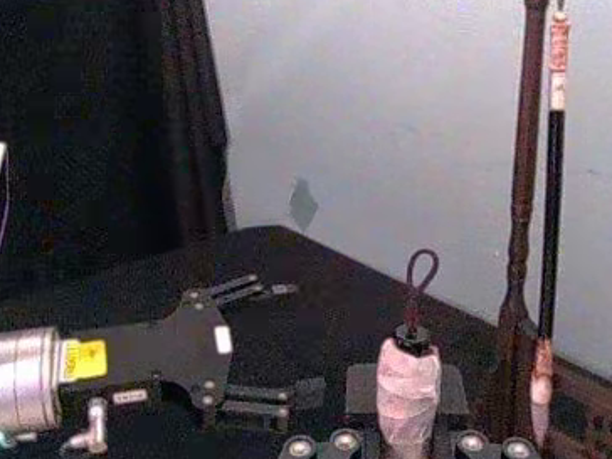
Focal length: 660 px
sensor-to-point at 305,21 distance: 77.3 centimetres
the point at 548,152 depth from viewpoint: 33.9 centimetres
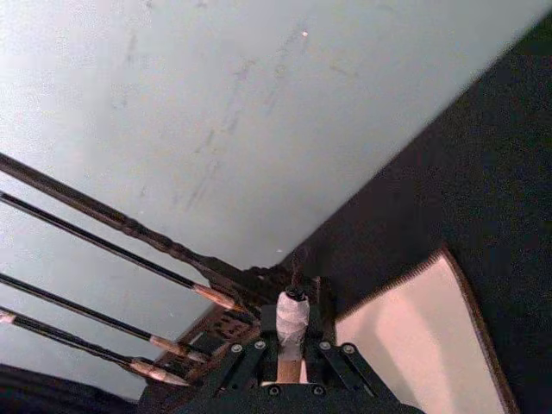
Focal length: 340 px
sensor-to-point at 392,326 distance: 25.5 centimetres
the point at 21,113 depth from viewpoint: 38.9 centimetres
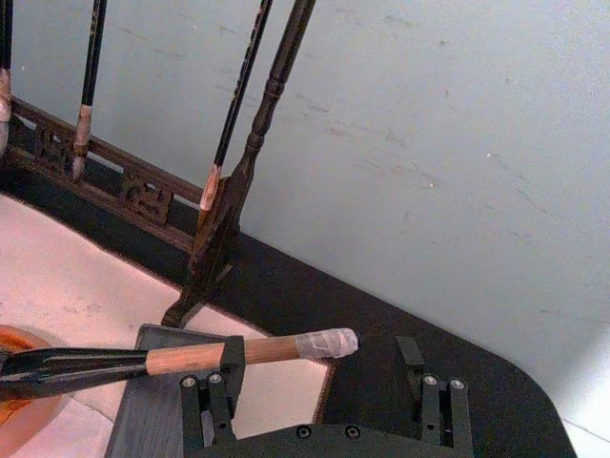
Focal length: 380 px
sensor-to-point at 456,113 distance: 37.8 centimetres
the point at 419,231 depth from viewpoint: 43.1 centimetres
